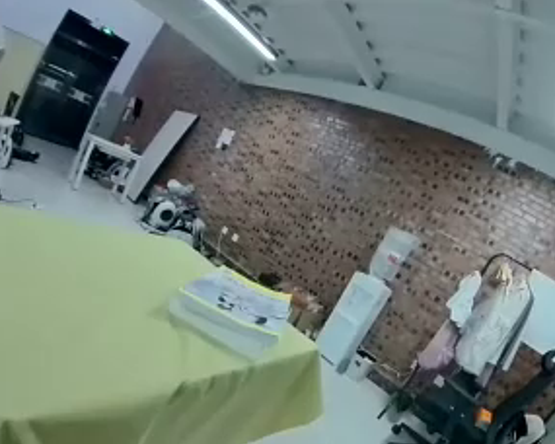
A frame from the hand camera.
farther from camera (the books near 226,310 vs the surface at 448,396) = The surface at 448,396
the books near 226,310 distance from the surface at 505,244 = 9 ft
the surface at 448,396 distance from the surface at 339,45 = 12 ft
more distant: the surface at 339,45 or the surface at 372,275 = The surface at 339,45
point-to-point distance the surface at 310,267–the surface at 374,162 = 4 ft
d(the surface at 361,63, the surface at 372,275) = 8 ft
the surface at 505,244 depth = 7 ft
